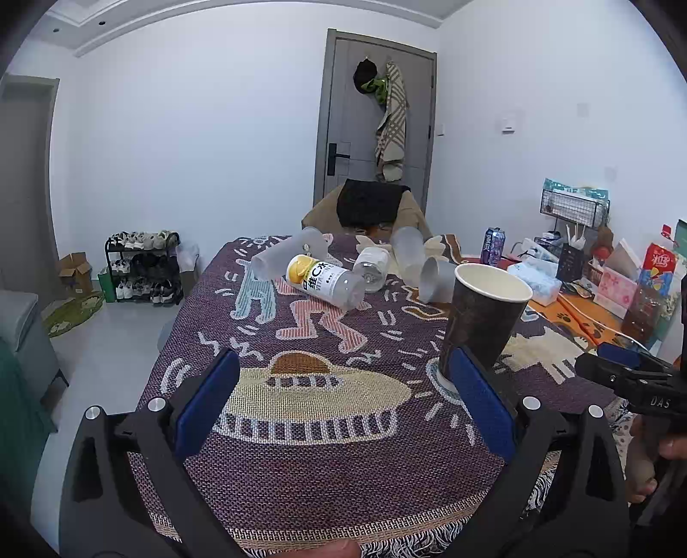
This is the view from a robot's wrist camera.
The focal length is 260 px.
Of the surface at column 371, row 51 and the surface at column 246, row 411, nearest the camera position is the surface at column 246, row 411.
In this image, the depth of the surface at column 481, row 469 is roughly 6.6in.
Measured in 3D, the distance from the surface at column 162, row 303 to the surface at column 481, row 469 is 82.5in.
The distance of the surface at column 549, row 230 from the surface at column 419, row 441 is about 45.0in.
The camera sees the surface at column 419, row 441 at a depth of 8.2in.
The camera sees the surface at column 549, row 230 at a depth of 35.2in.
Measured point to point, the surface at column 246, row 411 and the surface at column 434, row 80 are 91.8in apart.
